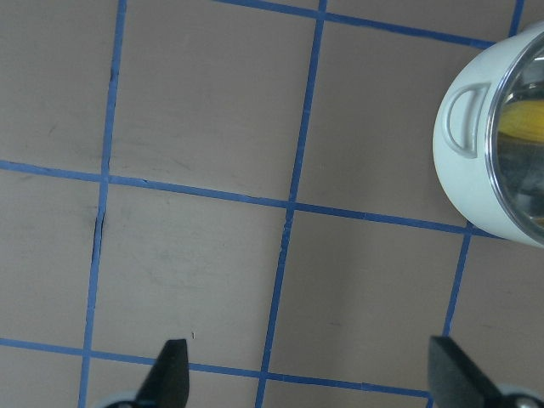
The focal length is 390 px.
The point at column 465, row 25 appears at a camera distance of 49.0 cm.
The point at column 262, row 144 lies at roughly 49.9 cm from the camera.
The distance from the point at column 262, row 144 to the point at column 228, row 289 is 19.5 cm.
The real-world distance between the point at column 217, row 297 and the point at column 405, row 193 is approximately 28.4 cm.
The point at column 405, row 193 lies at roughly 51.4 cm from the camera.
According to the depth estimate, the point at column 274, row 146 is 50.0 cm from the camera.
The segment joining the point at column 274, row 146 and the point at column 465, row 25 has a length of 28.2 cm.
